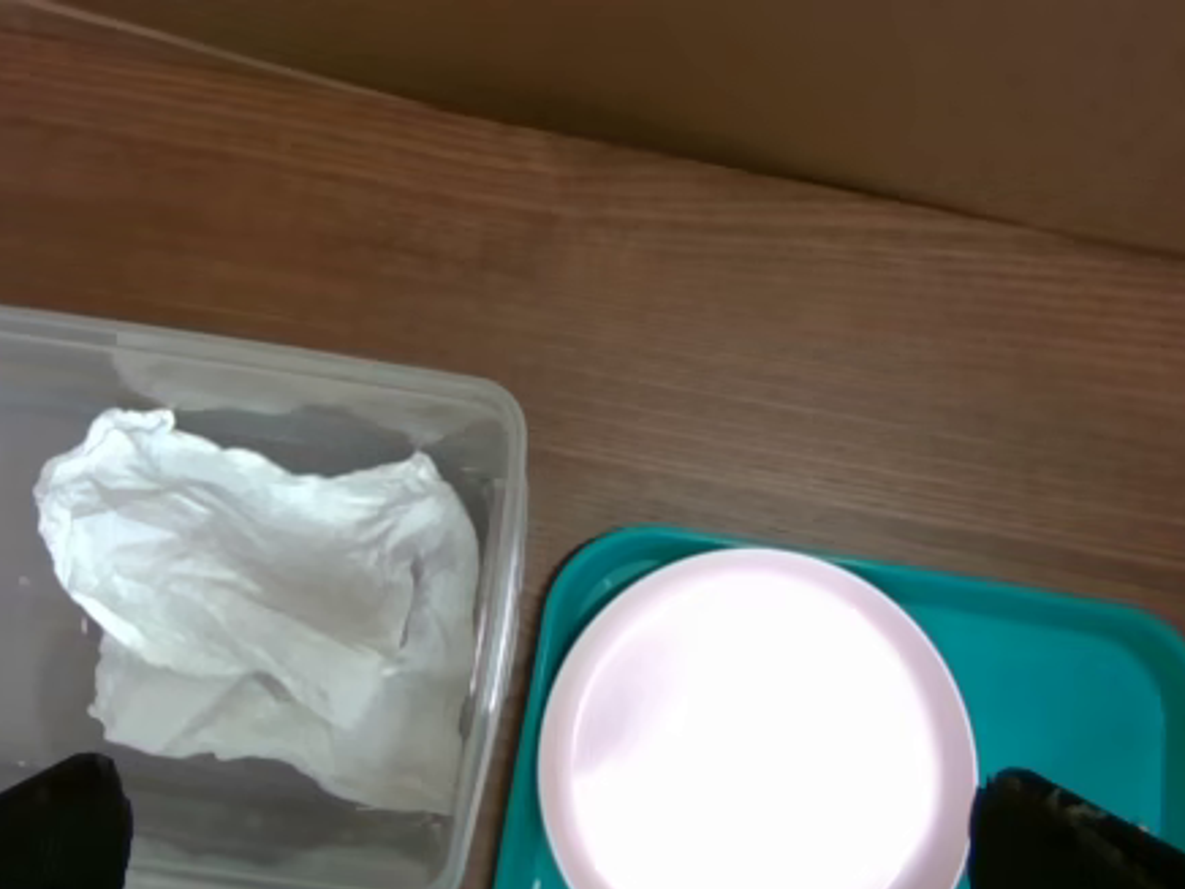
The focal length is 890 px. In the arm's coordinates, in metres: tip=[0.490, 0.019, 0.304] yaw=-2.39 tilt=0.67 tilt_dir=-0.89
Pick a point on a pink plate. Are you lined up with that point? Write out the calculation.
Pink plate: at (759, 738)
Spot straight below the gripper: (513, 710)
Gap right in the image: about 0.110 m
Gap up in the image: about -0.011 m
Image right, in the arm's axes = (cos(yaw), sin(yaw)) = (cos(-2.39), sin(-2.39)) = (-0.731, -0.683)
Image up, in the arm's axes = (-sin(yaw), cos(yaw)) = (0.683, -0.731)
Move = gap right * image right + gap up * image up = 0.110 * (-0.731, -0.683) + (-0.011) * (0.683, -0.731) = (-0.088, -0.067) m
Target = tip + move = (0.490, 0.019) + (-0.088, -0.067) = (0.402, -0.048) m
Distance to move = sqrt((-0.088)^2 + (-0.067)^2) = 0.111 m
Lined up (within 0.02 m)? 0.111 >= 0.02, so no
